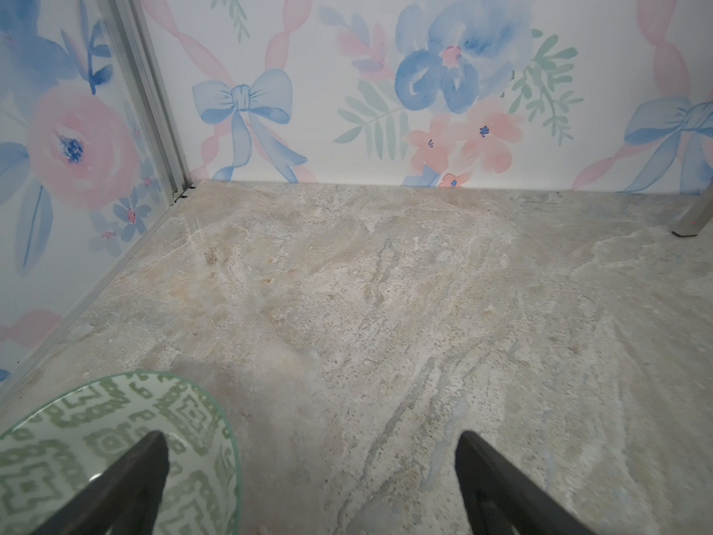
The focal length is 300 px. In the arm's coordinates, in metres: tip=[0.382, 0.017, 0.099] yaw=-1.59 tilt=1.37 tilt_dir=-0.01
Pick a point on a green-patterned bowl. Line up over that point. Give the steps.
Green-patterned bowl: at (79, 453)
Spot straight below the gripper: (321, 533)
Gap right in the image ≈ -0.118 m
Gap up in the image ≈ 0.024 m
Image right, in the arm's axes = (cos(yaw), sin(yaw)) = (cos(-1.59), sin(-1.59)) = (-0.019, -1.000)
Image up, in the arm's axes = (-sin(yaw), cos(yaw)) = (1.000, -0.019)
Move = gap right × image right + gap up × image up = -0.118 × (-0.019, -1.000) + 0.024 × (1.000, -0.019) = (0.026, 0.118) m
Goal = tip + move = (0.382, 0.017) + (0.026, 0.118) = (0.408, 0.135) m
Distance to move = √(0.026² + 0.118²) = 0.121 m
Lined up before the move (within 0.02 m)? 0.121 ≥ 0.02, so no
